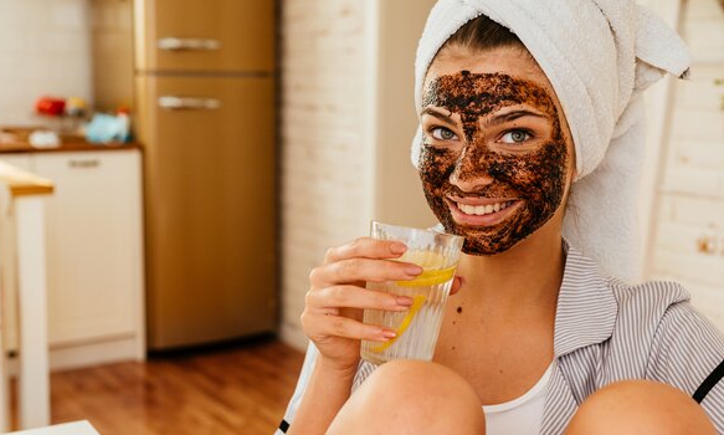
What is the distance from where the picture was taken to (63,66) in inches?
163

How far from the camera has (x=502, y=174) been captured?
1.09m

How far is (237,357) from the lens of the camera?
391cm

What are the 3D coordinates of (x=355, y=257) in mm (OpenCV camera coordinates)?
(-7, 45, 998)

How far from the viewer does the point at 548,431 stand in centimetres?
110

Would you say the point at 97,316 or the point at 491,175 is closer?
the point at 491,175

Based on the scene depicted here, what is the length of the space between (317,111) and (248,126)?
31cm

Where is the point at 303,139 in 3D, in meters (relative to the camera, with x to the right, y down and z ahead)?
(-0.26, -0.35, 3.97)

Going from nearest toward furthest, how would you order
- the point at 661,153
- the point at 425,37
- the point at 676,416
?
the point at 676,416 → the point at 425,37 → the point at 661,153

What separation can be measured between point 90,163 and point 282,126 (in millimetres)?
905

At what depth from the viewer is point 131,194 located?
12.3 feet

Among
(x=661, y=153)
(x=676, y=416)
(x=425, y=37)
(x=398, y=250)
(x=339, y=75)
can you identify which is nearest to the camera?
(x=676, y=416)

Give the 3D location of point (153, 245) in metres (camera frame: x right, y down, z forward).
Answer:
(-0.88, 0.12, 3.78)

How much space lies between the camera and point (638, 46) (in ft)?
3.79

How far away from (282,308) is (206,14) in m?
1.39

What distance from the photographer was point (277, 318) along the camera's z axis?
13.8 ft

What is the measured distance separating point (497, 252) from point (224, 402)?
7.90 feet

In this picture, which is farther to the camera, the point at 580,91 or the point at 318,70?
the point at 318,70

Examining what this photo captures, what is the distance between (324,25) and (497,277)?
2.73m

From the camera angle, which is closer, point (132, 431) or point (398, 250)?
point (398, 250)

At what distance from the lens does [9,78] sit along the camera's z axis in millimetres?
4023

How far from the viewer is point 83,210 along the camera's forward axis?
3651 millimetres

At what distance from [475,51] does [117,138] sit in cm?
285
